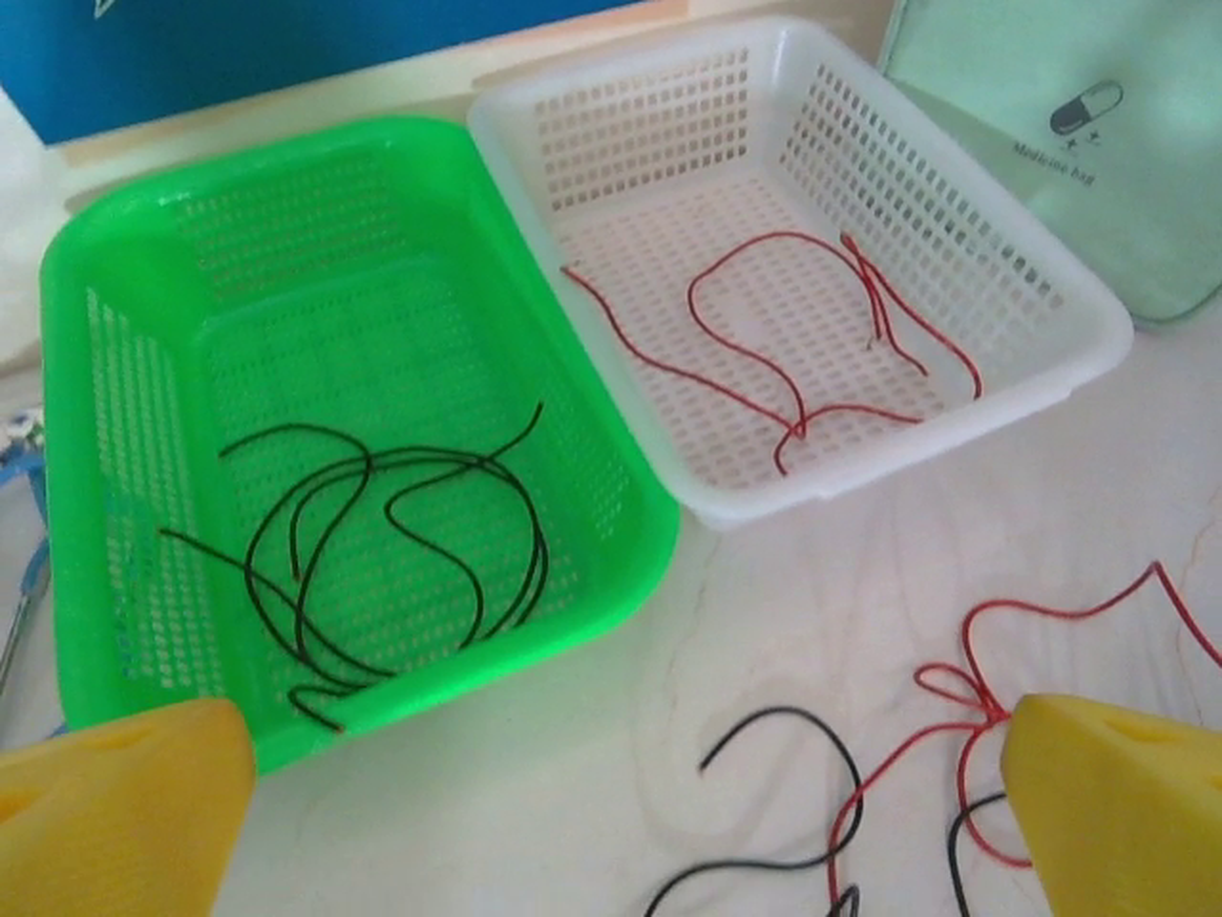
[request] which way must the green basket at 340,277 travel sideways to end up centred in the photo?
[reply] Right
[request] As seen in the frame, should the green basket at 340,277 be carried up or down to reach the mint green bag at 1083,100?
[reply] Up
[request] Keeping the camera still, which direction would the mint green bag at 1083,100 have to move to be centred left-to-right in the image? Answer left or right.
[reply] Left
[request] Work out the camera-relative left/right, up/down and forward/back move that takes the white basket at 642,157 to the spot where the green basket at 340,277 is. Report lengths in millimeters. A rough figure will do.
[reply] 216 mm to the left, 95 mm down, 24 mm back
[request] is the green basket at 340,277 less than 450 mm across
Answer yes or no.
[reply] Yes
